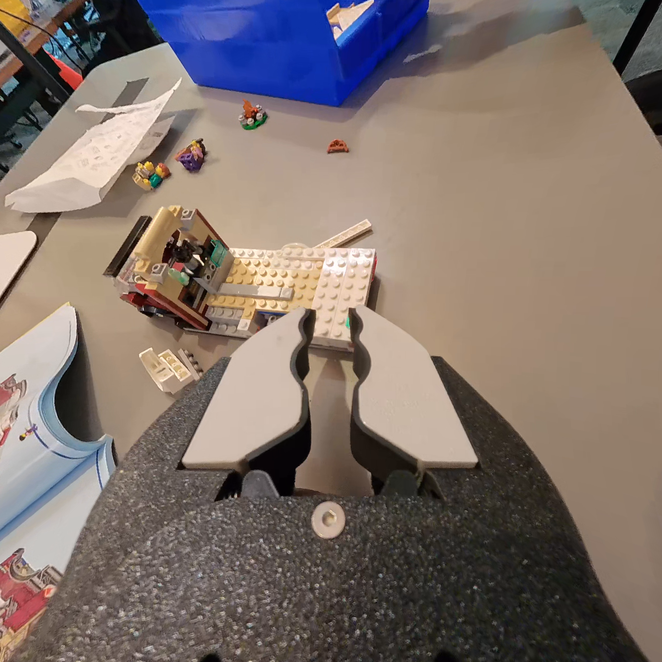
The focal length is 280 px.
So how far away from us is the part-built brick vehicle located at [229, 279] in this picture?
Looking through the camera, the part-built brick vehicle located at [229, 279] is about 0.198 m away.

What depth would a depth sensor at the camera report for pixel [658, 400]?
In this image, the depth of pixel [658, 400] is roughly 0.130 m.

Say the depth of pixel [483, 43].
Pixel [483, 43] is at a depth of 0.279 m.

In terms of distance from the camera, does pixel [301, 296] exceed pixel [27, 92]? True or false?
false

